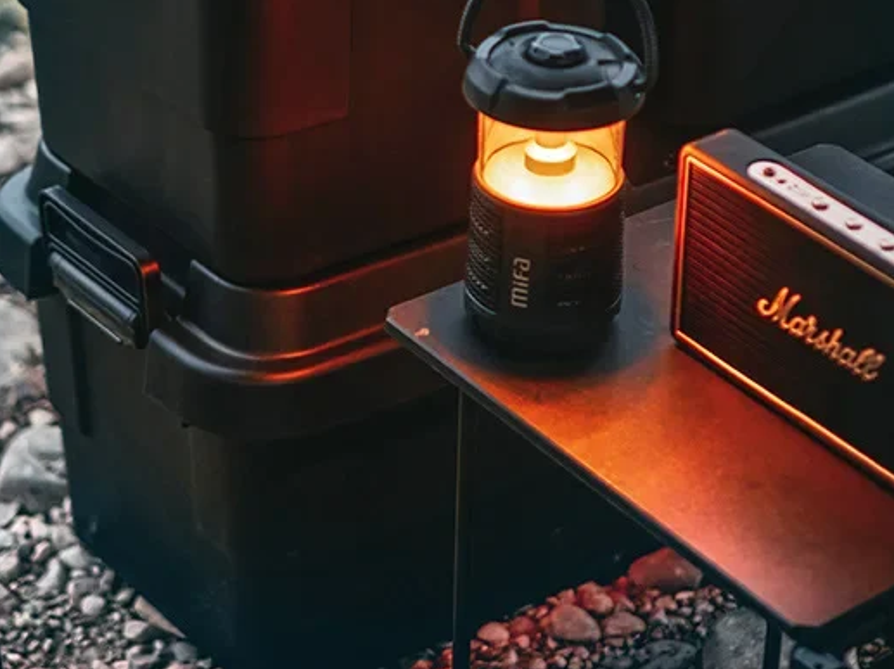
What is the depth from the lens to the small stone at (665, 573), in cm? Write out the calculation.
Opposite edges: (627, 572), (702, 578)
Actual size parallel to the image plane ≈ 10.2 cm
Size in pixels = sqrt((702 - 627)^2 + (578 - 572)^2) = 75 px
Focal length ≈ 2080 px
Depth = focal length * actual size / size in pixels = 2080 * 10.2 / 75 = 282.9 cm
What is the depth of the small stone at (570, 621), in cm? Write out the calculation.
Opposite edges: (546, 626), (600, 626)
Actual size parallel to the image plane ≈ 7.0 cm
Size in pixels = 600 - 546 = 54 px
Depth = focal length * actual size / size in pixels = 2080 * 7.0 / 54 = 269.6 cm
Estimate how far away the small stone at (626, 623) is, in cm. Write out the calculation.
Opposite edges: (602, 625), (645, 625)
Actual size parallel to the image plane ≈ 5.6 cm
Size in pixels = 645 - 602 = 43 px
Depth = focal length * actual size / size in pixels = 2080 * 5.6 / 43 = 270.9 cm
